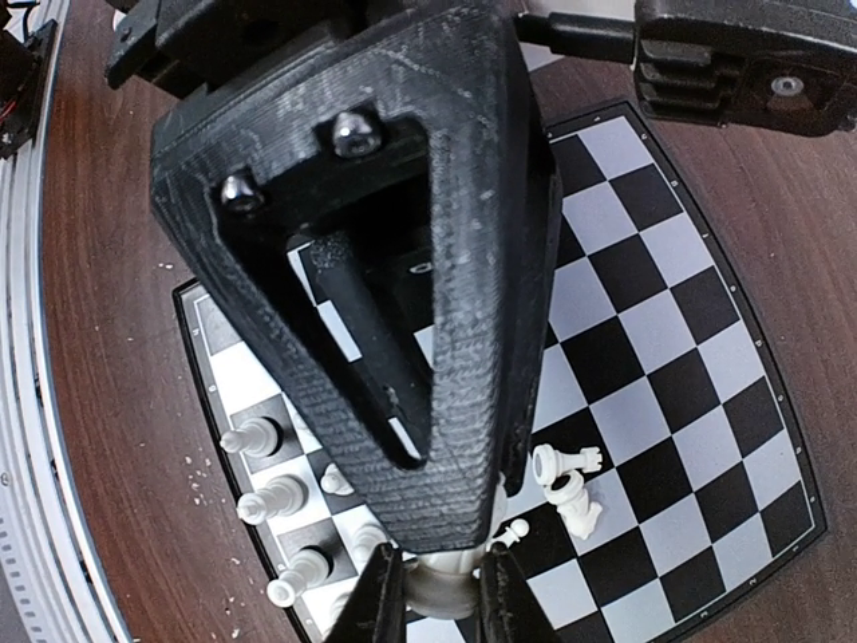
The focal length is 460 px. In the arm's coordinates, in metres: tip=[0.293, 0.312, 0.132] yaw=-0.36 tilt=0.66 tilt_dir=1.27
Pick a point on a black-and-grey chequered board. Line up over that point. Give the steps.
Black-and-grey chequered board: at (662, 378)
Going straight down, the gripper lands at: (442, 561)
Offset right in the image ≈ 0.099 m
Offset up in the image ≈ 0.048 m
Image right, in the arm's axes = (cos(yaw), sin(yaw)) = (cos(-0.36), sin(-0.36)) = (0.936, -0.352)
Image up, in the arm's axes = (-sin(yaw), cos(yaw)) = (0.352, 0.936)
Move = offset right * image right + offset up * image up = 0.099 * (0.936, -0.352) + 0.048 * (0.352, 0.936) = (0.110, 0.010) m
New position = tip + move = (0.293, 0.312) + (0.110, 0.010) = (0.403, 0.322) m
Length of the move = sqrt(0.110^2 + 0.010^2) = 0.110 m
Lined up already (within 0.02 m)? 0.110 >= 0.02, so no
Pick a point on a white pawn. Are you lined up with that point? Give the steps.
White pawn: at (284, 494)
Going straight down, the gripper lands at: (442, 561)
Offset right in the image ≈ -0.075 m
Offset up in the image ≈ 0.000 m
Image right, in the arm's axes = (cos(yaw), sin(yaw)) = (cos(-0.36), sin(-0.36)) = (0.936, -0.352)
Image up, in the arm's axes = (-sin(yaw), cos(yaw)) = (0.352, 0.936)
Move = offset right * image right + offset up * image up = -0.075 * (0.936, -0.352) + 0.000 * (0.352, 0.936) = (-0.070, 0.026) m
New position = tip + move = (0.293, 0.312) + (-0.070, 0.026) = (0.223, 0.338) m
Length of the move = sqrt((-0.070)^2 + 0.026^2) = 0.075 m
Lined up (within 0.02 m)? 0.075 >= 0.02, so no
